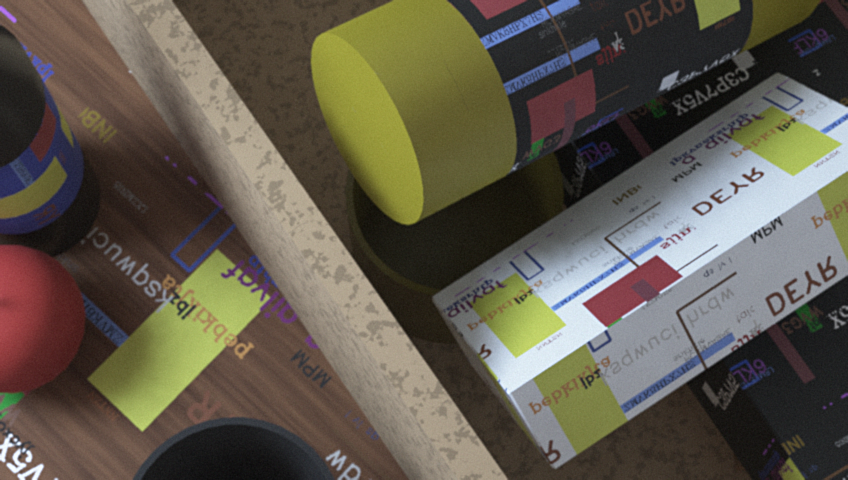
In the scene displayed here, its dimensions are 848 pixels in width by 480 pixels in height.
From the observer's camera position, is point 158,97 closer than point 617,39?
No

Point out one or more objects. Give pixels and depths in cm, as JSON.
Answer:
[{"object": "box", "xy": [661, 268], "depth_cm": 57.2}]

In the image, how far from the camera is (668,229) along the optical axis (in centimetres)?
59.0

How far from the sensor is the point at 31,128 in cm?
63.0

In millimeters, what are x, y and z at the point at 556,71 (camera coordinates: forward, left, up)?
(563, -47, 60)

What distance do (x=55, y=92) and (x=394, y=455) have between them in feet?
0.80

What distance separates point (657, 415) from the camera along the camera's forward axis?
2.350 ft

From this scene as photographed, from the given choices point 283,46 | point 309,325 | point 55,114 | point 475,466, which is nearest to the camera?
point 475,466

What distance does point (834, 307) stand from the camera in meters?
0.63

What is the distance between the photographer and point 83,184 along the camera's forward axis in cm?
71.5

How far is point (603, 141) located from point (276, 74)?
183mm

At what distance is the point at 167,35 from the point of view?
59.0 centimetres

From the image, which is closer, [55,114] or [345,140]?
[345,140]

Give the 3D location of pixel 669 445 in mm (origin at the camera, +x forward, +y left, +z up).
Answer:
(712, -110, -92)

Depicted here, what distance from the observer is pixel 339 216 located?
74.5 centimetres

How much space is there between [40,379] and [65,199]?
0.08 m

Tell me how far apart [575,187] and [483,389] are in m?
0.10

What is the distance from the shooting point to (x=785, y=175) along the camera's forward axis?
1.909ft
